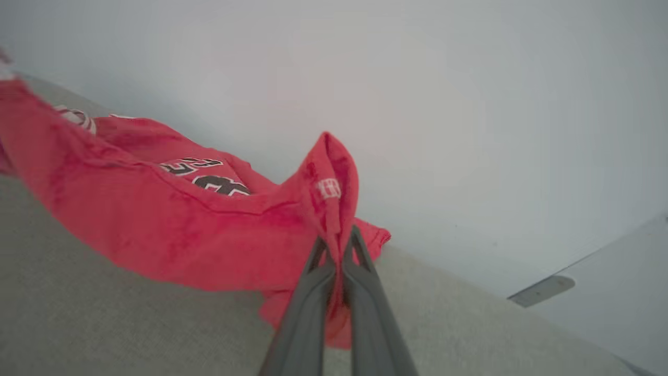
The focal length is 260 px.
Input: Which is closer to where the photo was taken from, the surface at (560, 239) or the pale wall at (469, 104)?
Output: the pale wall at (469, 104)
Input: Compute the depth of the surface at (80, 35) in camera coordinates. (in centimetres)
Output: 38.9 cm
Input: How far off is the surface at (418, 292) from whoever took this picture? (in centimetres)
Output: 28.0 cm
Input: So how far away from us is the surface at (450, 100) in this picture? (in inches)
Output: 11.2 in
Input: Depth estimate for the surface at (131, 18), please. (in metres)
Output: 0.342 m
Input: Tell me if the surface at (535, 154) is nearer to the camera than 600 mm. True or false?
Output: true
